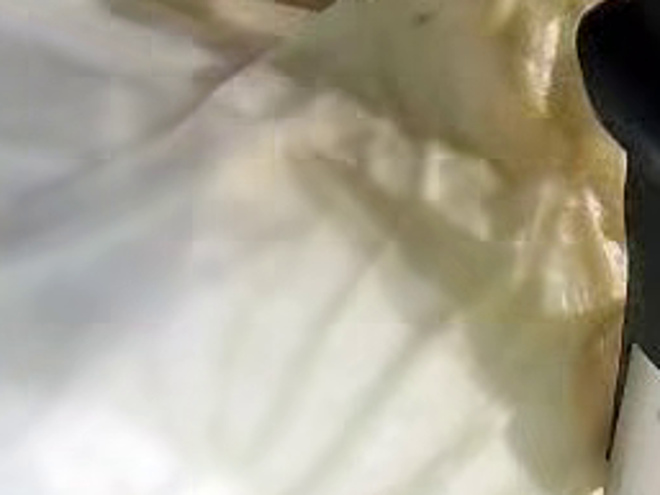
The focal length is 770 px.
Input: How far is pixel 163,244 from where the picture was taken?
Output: Close to 130 mm.
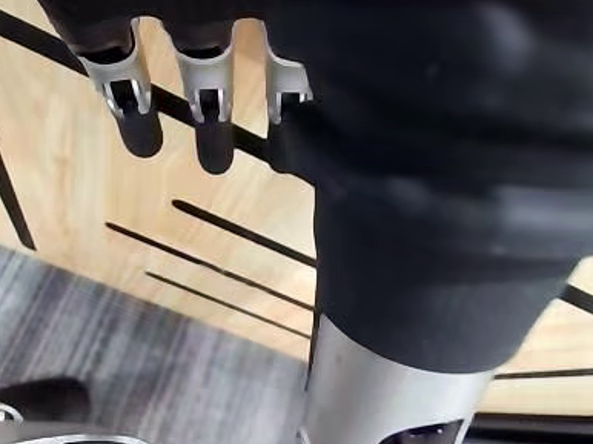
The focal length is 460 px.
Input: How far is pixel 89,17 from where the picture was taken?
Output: Close to 87 mm.
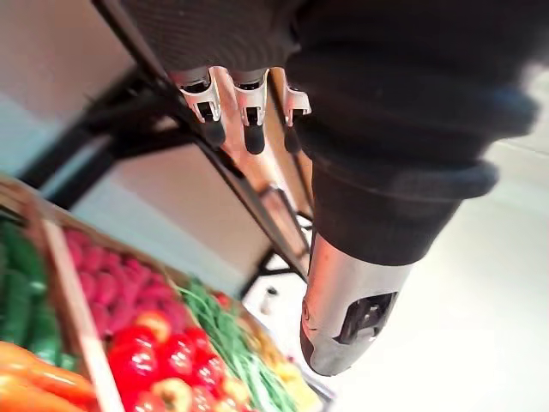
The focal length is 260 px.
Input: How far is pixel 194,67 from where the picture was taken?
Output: Close to 86 mm.
